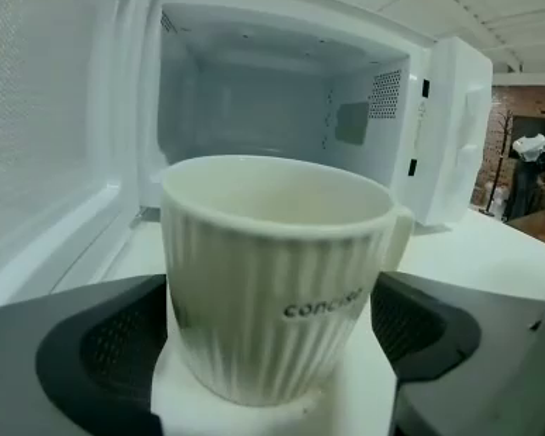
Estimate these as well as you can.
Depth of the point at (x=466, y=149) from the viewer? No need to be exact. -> 20 cm
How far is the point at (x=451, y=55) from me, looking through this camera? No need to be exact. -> 16 cm
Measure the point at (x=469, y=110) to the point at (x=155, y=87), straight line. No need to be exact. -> 35 cm
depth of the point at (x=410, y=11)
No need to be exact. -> 185 cm
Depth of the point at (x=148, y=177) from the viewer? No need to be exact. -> 20 cm
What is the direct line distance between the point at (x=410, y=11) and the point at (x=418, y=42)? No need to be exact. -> 374 cm
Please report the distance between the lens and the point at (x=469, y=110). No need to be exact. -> 17 cm
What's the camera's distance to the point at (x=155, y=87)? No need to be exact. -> 16 cm
